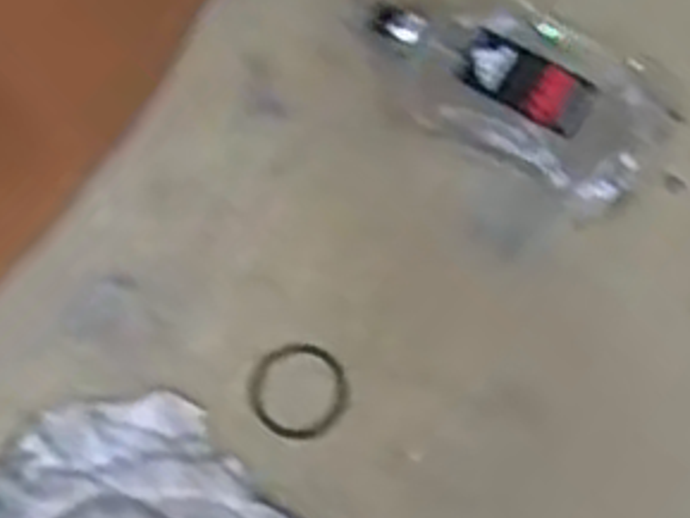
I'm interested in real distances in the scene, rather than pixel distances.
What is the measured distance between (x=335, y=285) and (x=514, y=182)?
0.267 feet

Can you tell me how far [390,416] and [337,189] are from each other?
0.303 ft

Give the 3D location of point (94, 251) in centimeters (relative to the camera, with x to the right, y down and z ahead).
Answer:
(-9.7, -0.3, 60.6)

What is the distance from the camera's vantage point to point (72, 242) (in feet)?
1.991

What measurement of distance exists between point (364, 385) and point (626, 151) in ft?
0.452

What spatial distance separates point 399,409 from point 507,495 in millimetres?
53

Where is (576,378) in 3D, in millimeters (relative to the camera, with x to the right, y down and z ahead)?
(90, 46, 580)

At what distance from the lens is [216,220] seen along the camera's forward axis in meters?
0.605

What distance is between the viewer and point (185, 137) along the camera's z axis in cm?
60.8

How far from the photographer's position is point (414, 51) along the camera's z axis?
0.605 m

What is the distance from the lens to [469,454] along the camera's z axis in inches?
22.85

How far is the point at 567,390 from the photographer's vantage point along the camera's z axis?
0.580 meters

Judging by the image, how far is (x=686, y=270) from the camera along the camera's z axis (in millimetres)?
579

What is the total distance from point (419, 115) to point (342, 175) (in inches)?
1.52

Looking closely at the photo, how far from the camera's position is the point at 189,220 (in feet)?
1.989

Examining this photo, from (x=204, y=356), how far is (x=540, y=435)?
13.4 centimetres

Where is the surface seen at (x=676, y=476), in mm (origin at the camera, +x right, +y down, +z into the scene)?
(126, 83, 566)

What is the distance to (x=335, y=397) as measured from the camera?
590mm
